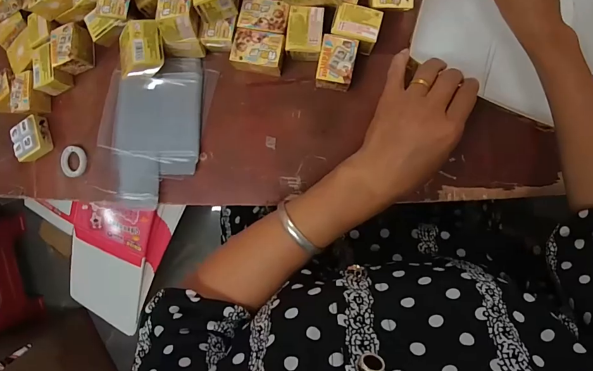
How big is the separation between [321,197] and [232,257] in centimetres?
9.9

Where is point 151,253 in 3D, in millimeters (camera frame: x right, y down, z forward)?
(-356, 168, 904)

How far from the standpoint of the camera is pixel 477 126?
0.407 meters

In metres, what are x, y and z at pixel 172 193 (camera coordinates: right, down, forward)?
(-0.139, 0.010, 0.424)

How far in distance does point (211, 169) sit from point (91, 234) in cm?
62.6

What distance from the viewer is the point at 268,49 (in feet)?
1.202

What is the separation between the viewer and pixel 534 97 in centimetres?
39.7

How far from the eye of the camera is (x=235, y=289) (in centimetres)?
34.6

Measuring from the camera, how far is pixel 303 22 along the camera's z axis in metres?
0.357

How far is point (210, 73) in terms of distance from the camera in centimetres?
41.6

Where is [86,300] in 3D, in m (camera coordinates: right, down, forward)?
(-0.592, 0.318, 0.940)

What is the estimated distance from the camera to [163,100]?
16.21 inches

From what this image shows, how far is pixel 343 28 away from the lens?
35.9 cm

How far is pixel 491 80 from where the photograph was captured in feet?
1.283
